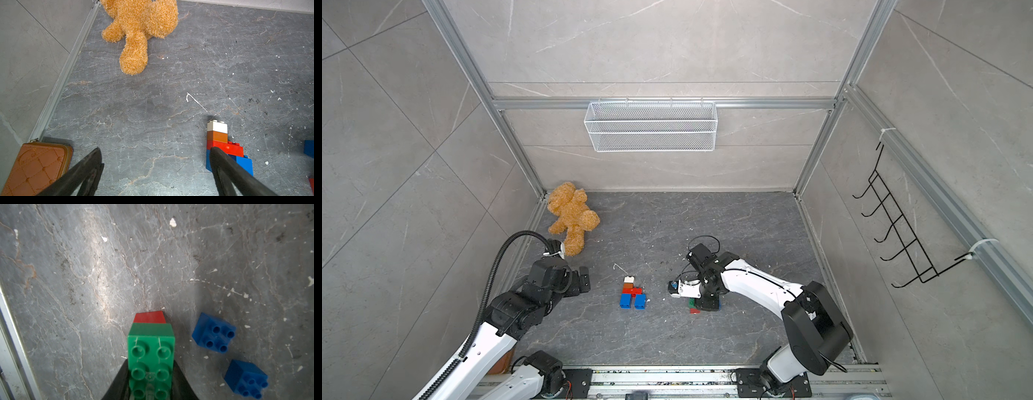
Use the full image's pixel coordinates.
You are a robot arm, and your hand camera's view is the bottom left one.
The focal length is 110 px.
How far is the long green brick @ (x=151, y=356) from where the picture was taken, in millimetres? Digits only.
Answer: 70
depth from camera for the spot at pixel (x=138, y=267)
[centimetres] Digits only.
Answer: 12.1
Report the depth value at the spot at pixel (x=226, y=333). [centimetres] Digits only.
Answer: 11.2
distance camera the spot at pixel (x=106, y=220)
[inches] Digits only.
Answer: 4.4
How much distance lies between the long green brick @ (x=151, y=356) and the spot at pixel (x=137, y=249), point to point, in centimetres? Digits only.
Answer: 9.9
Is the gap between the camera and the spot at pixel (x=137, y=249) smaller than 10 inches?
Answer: yes
